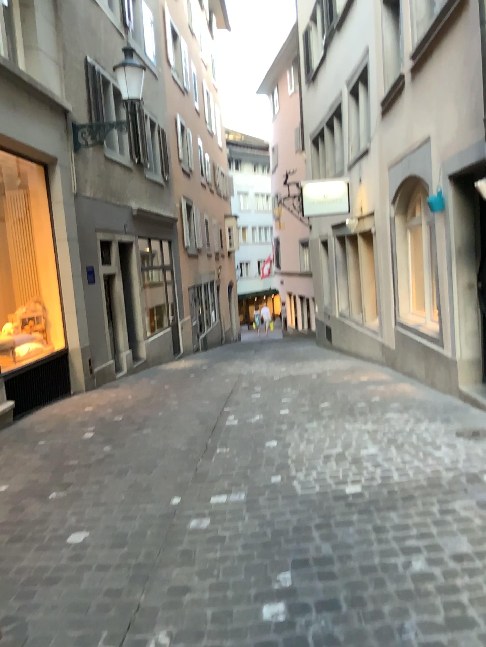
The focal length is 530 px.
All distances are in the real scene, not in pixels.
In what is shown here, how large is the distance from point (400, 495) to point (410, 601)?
106 centimetres

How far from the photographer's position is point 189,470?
4.07 m

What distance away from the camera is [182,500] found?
347 centimetres

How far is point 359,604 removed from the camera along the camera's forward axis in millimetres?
2172

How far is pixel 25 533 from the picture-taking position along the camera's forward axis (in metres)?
3.06

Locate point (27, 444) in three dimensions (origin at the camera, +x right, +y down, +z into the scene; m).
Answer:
(-2.00, 1.20, 4.99)

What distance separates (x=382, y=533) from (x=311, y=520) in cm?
41

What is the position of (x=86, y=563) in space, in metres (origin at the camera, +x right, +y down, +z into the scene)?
(-0.79, 1.25, 2.69)

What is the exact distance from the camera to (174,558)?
8.85 feet

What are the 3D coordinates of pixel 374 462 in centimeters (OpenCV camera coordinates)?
(94, 104, 378)

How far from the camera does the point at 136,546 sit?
2.86 meters

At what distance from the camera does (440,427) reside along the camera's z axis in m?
4.45

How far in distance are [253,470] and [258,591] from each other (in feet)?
5.23

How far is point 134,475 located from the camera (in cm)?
402

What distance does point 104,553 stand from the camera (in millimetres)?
2789
